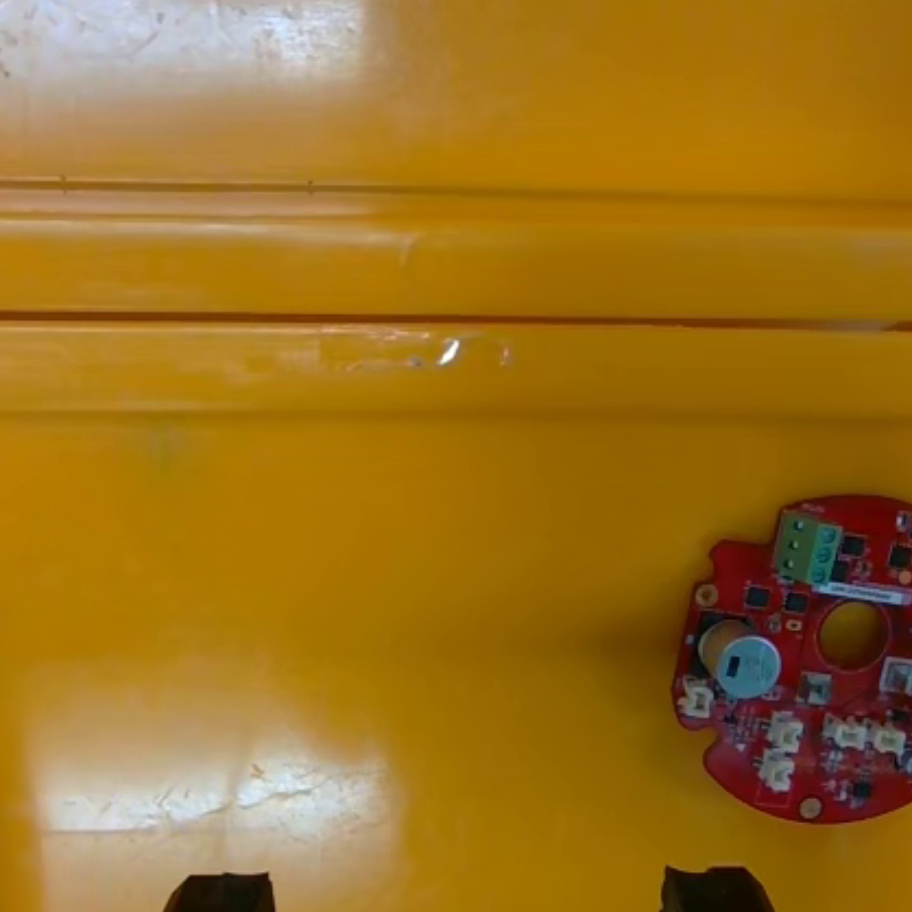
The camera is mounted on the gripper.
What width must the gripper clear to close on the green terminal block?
0.6 inches
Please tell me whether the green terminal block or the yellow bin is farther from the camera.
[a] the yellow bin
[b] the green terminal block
[b]
